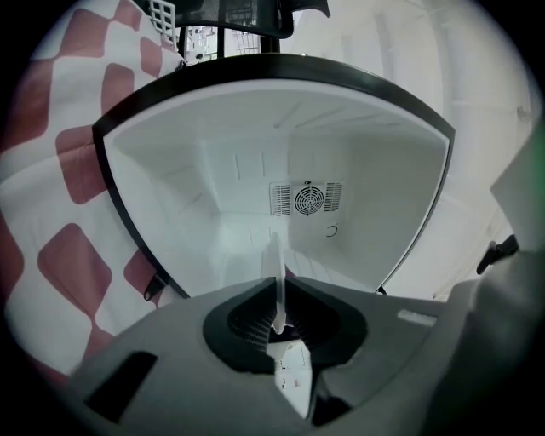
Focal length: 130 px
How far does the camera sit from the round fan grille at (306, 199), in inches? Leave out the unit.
13.9

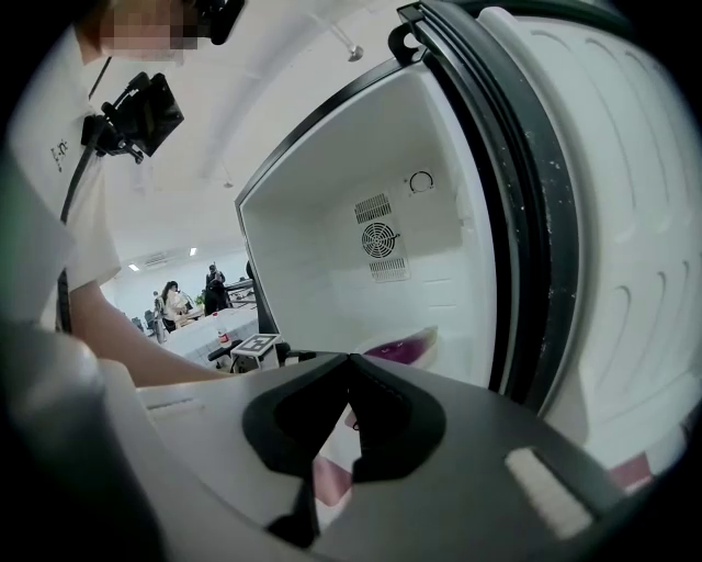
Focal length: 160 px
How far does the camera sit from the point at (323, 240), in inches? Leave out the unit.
18.8

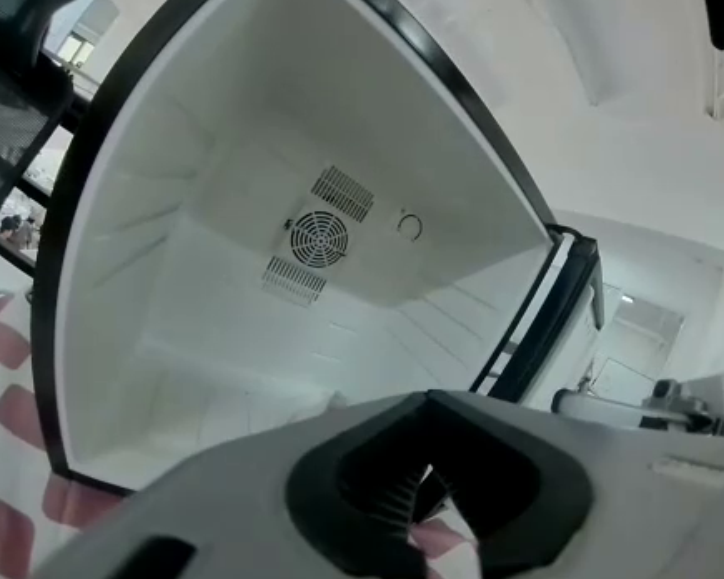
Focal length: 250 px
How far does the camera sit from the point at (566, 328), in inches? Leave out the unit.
9.9

